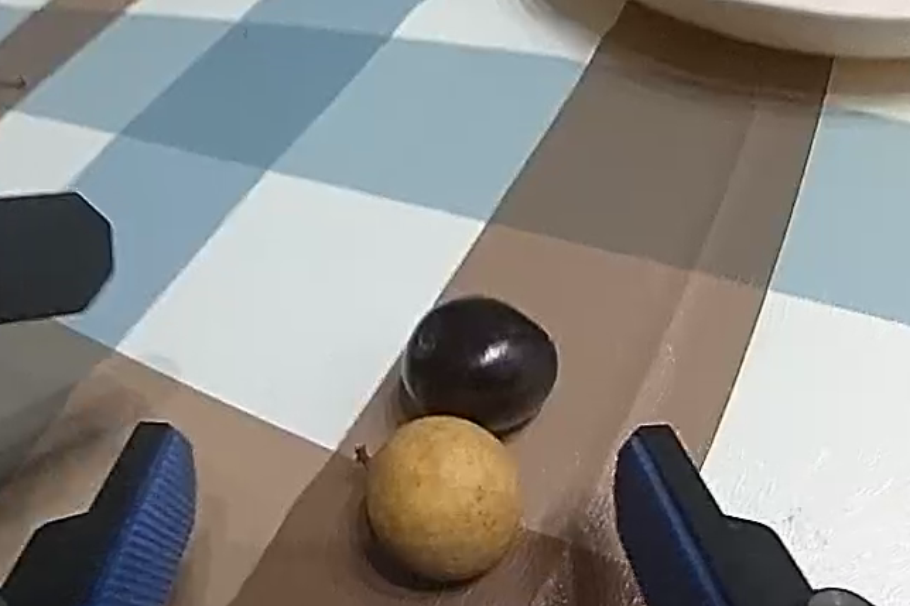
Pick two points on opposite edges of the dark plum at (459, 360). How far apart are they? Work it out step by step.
Physical span ≈ 2.8 cm
Edges: (403, 351), (557, 378)
Span in the image = √((557 − 403)² + (378 − 351)²) = 156 px
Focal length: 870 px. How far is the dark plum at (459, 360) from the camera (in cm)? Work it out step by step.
Depth = focal length × physical span ÷ span in the image = 870 × 2.8 ÷ 156 = 15.6 cm
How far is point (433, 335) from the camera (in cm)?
15.2
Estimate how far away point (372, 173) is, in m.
0.223
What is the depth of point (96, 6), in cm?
35.3
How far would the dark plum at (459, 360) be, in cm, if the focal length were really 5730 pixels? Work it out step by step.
Depth = focal length × physical span ÷ span in the image = 5730 × 2.8 ÷ 156 = 102.8 cm
